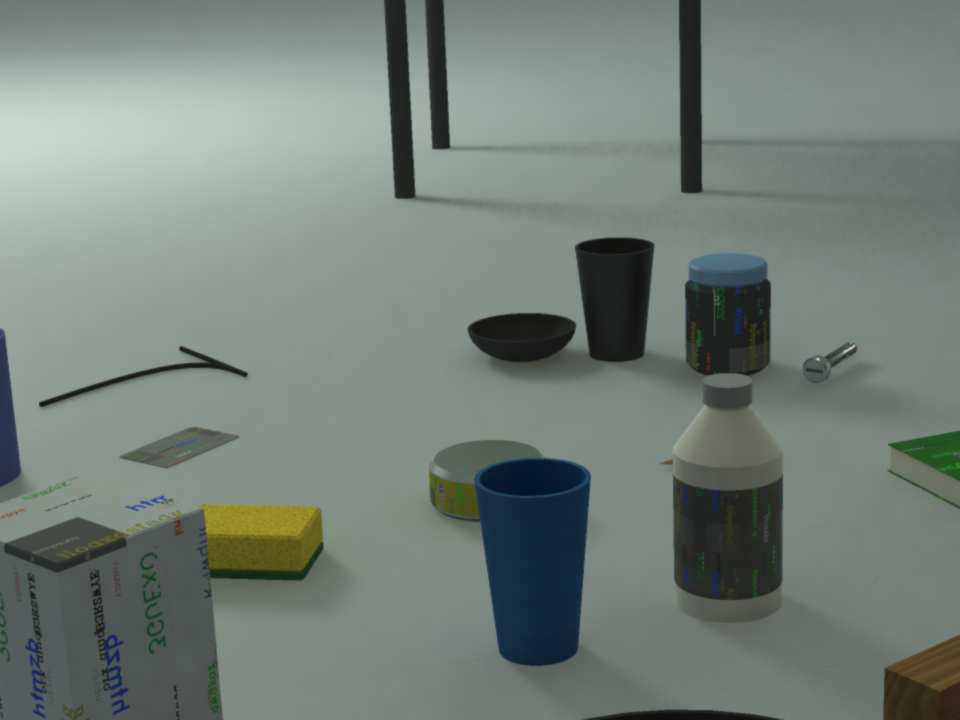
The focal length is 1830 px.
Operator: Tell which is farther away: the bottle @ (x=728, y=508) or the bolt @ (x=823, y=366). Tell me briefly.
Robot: The bolt is deeper.
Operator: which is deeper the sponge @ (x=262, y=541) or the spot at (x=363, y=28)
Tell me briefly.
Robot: I'd go with the spot at (x=363, y=28).
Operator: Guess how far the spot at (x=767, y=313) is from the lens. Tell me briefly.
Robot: The spot at (x=767, y=313) sits about 1.59 m away.
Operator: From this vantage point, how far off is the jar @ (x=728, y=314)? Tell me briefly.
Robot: Somewhere near 1.58 m.
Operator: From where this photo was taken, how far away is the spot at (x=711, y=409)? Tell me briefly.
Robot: 1.10 m from the camera.
